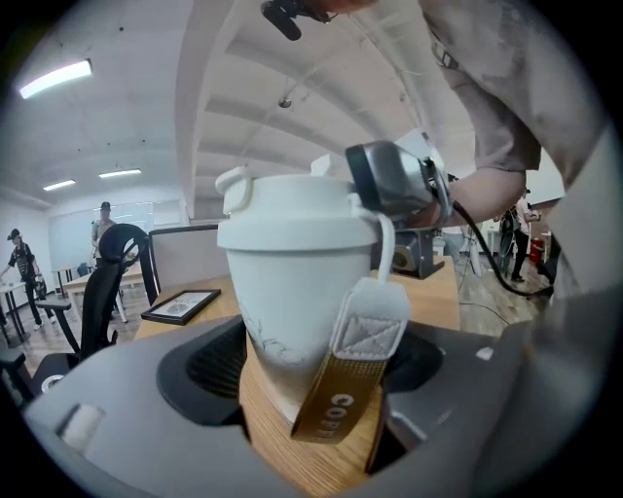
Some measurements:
From the lens, the surface at (188, 237) is about 0.552 meters away.
From the lens, the surface at (214, 293) is about 0.415 meters away.
From the lens, the surface at (189, 145) is about 1.320 meters away.
From the lens, the surface at (202, 265) is about 0.597 meters away.
From the lens, the surface at (203, 239) is about 0.598 meters away.
From the lens, the surface at (207, 257) is about 0.611 meters away.
